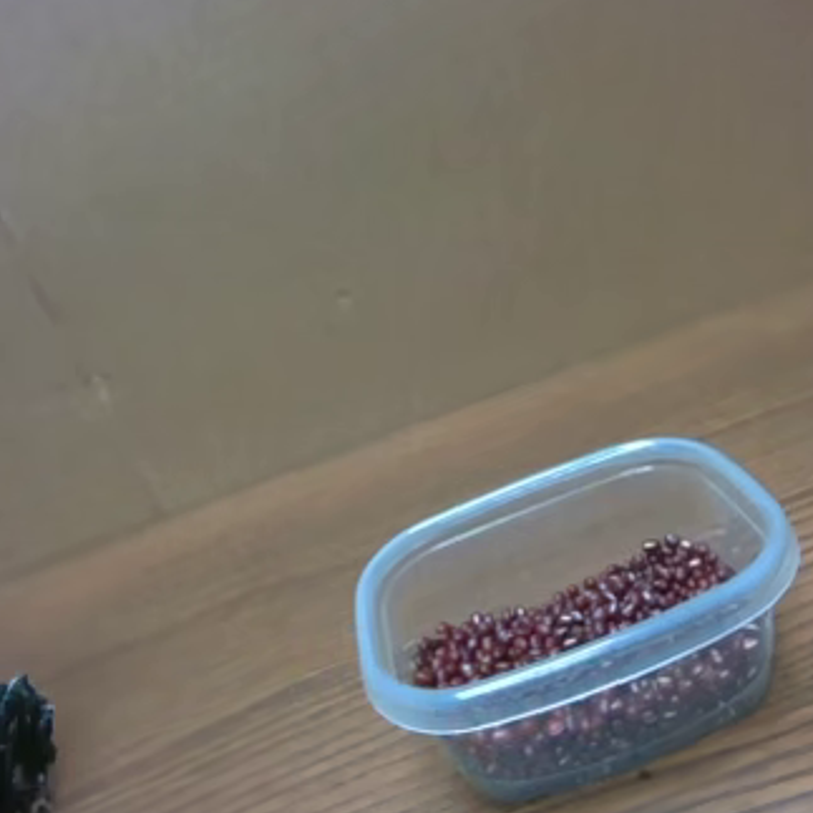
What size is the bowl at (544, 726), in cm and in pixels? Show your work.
True size ≈ 15.1 cm
Edge pixels: (376, 708), (794, 533)
Apparent size = √((794 − 376)² + (708 − 533)²) = 453 px
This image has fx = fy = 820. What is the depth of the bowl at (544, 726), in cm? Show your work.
Depth = focal length × true size ÷ apparent size = 820 × 15.1 ÷ 453 = 27.3 cm
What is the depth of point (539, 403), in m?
0.605
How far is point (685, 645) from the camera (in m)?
0.256
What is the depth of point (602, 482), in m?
0.359
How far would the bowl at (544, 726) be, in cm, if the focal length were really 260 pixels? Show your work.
Depth = focal length × true size ÷ apparent size = 260 × 15.1 ÷ 453 = 8.7 cm
